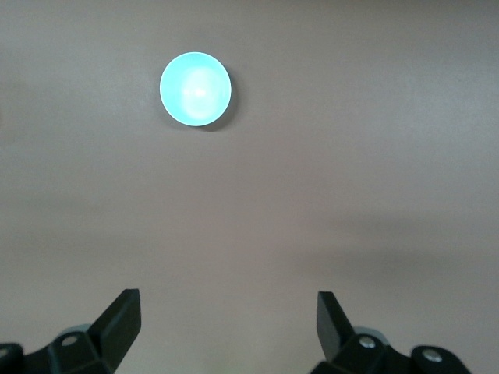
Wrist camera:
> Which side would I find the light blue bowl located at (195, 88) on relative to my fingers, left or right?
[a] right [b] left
[b] left
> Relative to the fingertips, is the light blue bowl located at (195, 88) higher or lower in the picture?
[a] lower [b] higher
[b] higher
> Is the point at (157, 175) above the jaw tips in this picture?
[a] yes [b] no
[a] yes
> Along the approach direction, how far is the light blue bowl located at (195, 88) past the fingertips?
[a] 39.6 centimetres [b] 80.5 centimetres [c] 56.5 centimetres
[a] 39.6 centimetres
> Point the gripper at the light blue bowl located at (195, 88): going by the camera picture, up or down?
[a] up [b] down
[a] up
